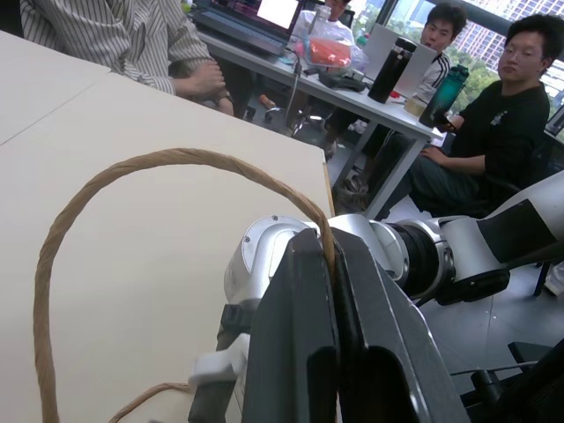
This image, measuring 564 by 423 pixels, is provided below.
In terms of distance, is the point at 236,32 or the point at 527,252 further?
the point at 236,32

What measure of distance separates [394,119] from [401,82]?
7.15 inches

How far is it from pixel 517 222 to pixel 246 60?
911 millimetres

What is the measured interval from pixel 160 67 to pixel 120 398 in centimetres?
113.2

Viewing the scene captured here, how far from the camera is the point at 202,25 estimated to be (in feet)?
3.516

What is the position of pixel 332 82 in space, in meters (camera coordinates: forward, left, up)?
(1.030, -0.172, 0.390)

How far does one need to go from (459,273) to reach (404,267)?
0.067 meters

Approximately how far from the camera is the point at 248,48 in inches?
42.14

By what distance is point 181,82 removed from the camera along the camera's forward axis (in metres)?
1.152

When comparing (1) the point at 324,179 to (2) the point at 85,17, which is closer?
(1) the point at 324,179

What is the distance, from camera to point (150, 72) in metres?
1.127

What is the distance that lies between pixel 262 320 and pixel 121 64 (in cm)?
117.4

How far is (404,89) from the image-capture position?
1.145m

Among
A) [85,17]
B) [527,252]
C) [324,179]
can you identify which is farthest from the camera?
[85,17]

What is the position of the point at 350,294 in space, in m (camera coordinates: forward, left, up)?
(0.066, -0.014, -0.016)

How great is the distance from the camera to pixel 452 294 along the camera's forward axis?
1.000 feet

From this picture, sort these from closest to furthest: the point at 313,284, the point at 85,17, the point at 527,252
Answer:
the point at 313,284 < the point at 527,252 < the point at 85,17

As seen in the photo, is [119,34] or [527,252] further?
[119,34]

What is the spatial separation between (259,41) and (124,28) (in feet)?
1.302

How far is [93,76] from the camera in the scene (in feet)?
2.055

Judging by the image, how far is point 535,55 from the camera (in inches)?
43.19

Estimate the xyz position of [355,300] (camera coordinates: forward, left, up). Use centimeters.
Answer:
(6.4, -1.5, -1.6)

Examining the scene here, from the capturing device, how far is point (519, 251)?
29.0 centimetres
